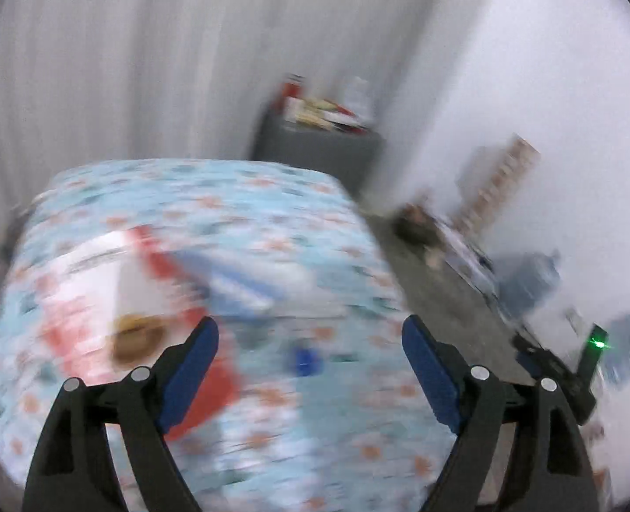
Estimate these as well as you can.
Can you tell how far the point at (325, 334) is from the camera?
Approx. 31.1 centimetres
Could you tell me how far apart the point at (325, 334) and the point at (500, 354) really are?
Approx. 120.1 centimetres
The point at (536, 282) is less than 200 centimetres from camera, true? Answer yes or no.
Yes
